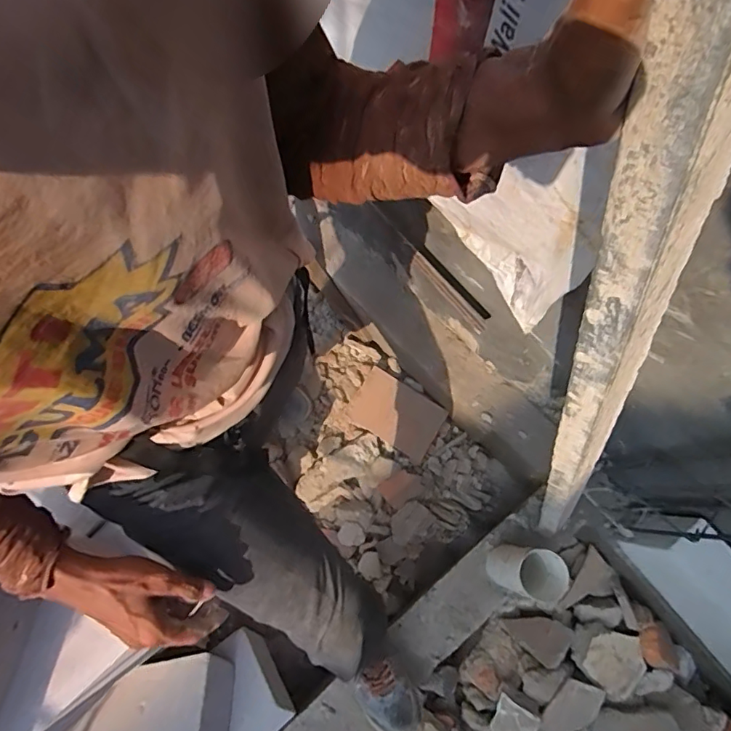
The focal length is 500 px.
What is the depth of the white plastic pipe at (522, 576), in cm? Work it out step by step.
Edges: (489, 552), (568, 589)
Physical span: about 18.2 cm
Span in the image = sqrt((568 - 489)^2 + (589 - 552)^2) = 87 px
Distance from the camera = focal length * physical span / span in the image = 500 * 18.2 / 87 = 104.6 cm
